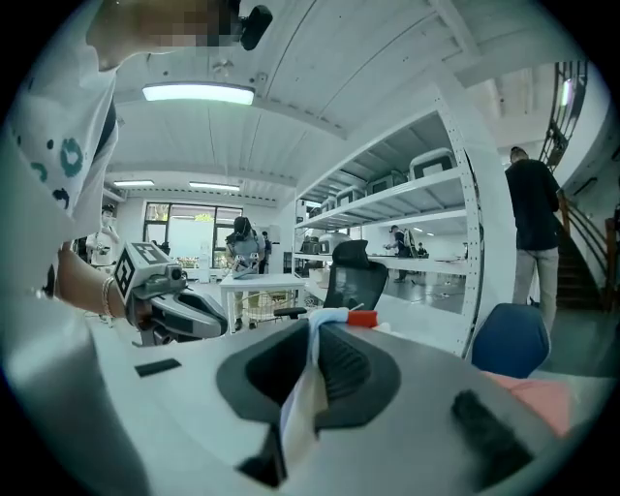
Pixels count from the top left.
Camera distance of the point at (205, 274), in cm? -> 411.2 cm
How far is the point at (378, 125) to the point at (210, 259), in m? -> 5.670 m
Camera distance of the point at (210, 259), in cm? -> 448.3 cm
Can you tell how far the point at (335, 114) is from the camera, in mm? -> 1597 mm
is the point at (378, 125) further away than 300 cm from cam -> no
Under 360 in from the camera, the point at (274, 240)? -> yes
